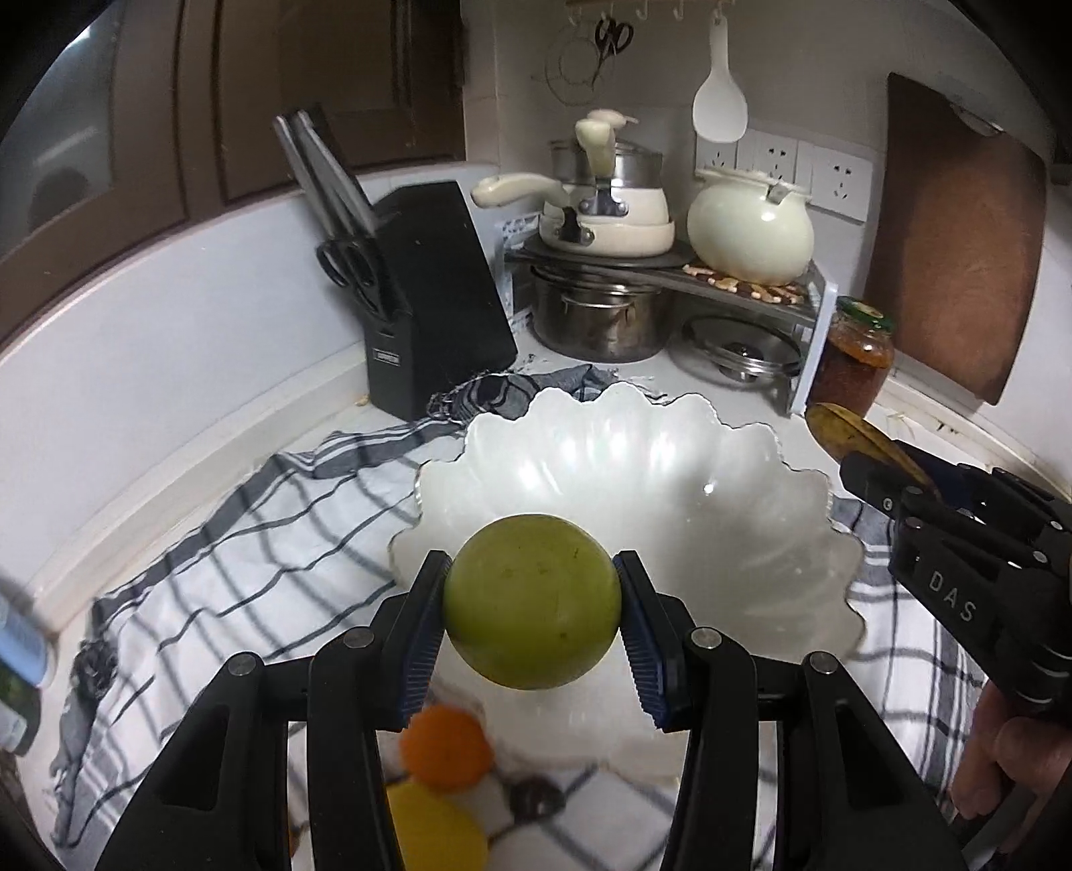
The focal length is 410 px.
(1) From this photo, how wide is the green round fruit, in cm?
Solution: 4.2 centimetres or so.
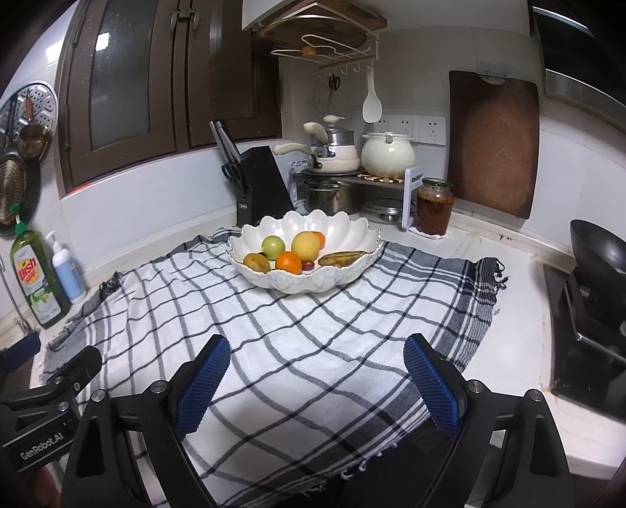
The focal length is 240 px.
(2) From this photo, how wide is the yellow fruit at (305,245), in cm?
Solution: 5.4 centimetres or so.
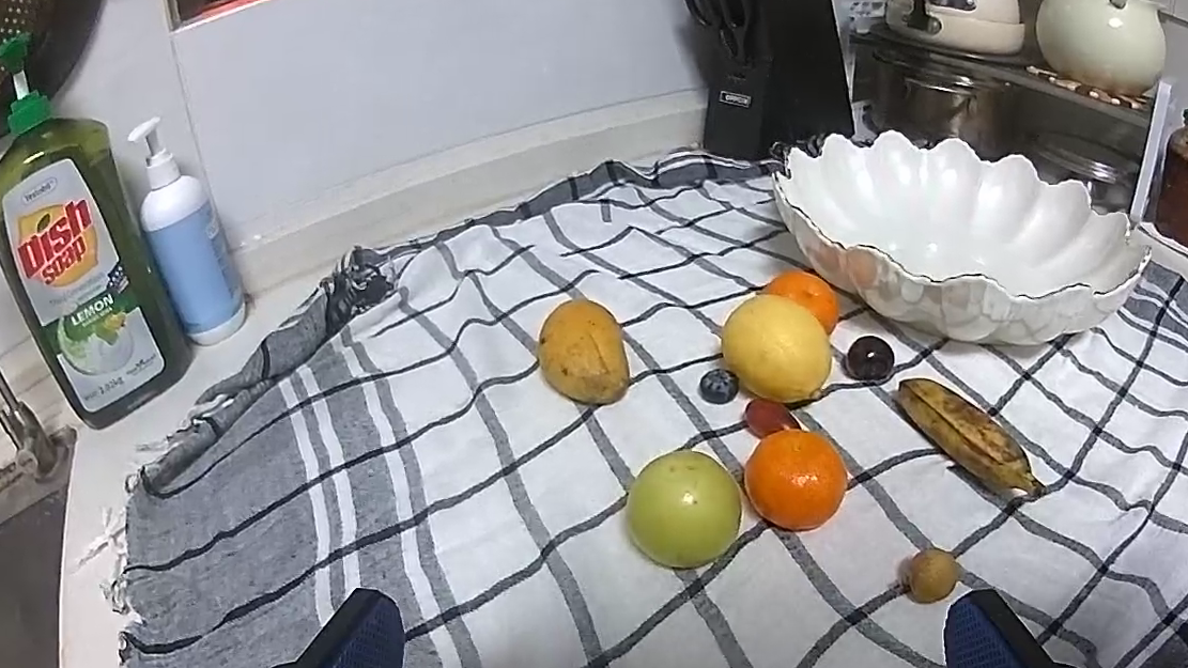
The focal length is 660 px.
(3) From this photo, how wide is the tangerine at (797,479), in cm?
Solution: 4.5 centimetres or so.
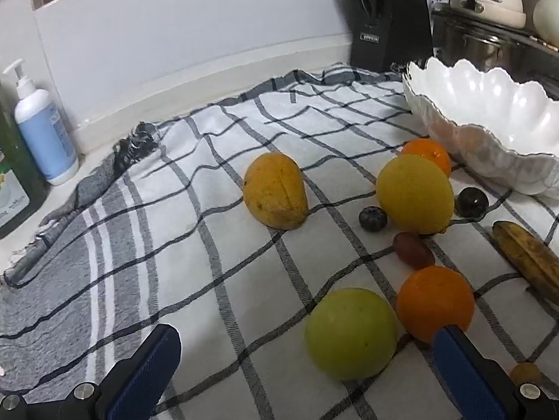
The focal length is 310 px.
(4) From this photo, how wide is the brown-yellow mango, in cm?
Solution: 4.7 centimetres or so.
